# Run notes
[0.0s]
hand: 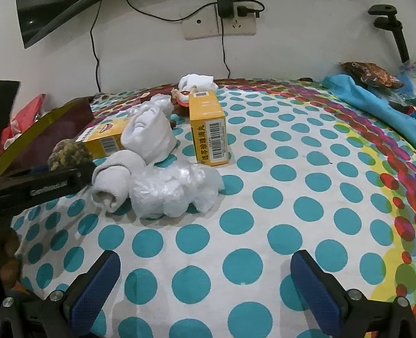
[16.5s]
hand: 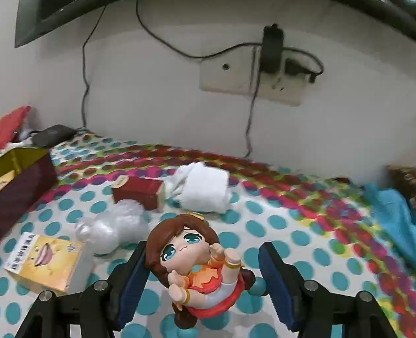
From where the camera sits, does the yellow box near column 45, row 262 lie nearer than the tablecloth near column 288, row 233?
yes
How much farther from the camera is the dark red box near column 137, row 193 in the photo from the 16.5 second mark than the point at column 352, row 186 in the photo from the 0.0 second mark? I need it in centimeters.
6.8
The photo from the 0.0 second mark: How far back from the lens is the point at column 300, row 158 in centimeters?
18.8
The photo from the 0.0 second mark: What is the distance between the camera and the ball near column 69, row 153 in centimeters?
18.3
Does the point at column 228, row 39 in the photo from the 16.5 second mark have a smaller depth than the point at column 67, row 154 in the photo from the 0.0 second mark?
no
